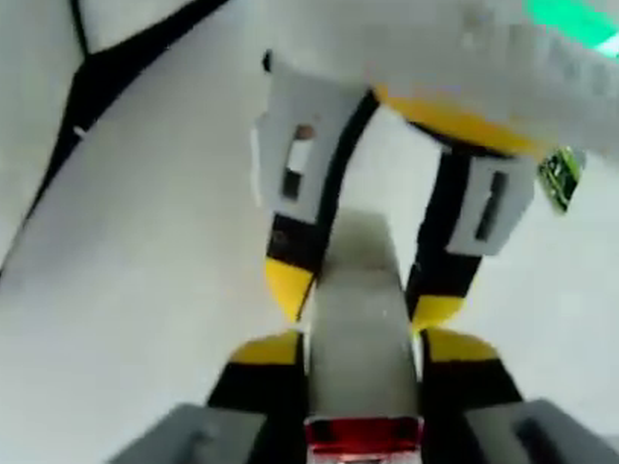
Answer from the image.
distance camera to pixel column 335, row 262: 5.2 inches
pixel column 335, row 262 to pixel column 457, row 244 dist: 2.0 inches
pixel column 379, row 371 / pixel column 578, row 391 distance: 14.7 inches
